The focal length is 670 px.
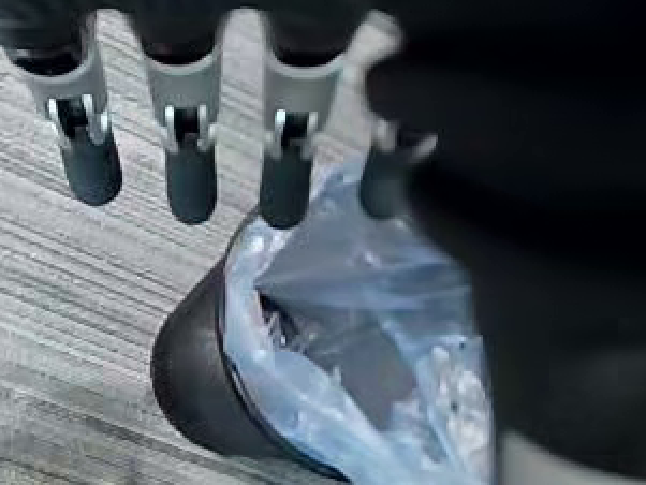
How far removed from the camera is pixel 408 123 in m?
0.067

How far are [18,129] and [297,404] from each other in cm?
39.9

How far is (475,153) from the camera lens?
0.198ft

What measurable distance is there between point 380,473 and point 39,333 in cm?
35.1

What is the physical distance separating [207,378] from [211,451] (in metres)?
0.131

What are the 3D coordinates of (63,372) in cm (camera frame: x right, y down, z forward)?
(-23.0, 11.5, 57.5)

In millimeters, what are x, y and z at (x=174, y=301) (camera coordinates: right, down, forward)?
(-141, 57, 629)

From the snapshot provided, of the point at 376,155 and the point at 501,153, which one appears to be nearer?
the point at 501,153

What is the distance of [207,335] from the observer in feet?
1.644

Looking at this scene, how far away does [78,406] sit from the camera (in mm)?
572

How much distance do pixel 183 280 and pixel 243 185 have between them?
0.385 ft

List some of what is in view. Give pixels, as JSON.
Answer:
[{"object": "blue bag", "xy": [391, 370]}]

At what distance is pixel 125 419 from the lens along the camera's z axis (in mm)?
584

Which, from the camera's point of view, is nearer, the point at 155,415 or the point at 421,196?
the point at 421,196

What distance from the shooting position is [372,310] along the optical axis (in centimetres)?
47.9

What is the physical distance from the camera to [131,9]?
90 millimetres

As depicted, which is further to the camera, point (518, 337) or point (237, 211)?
point (237, 211)

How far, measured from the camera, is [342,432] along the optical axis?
0.378 meters
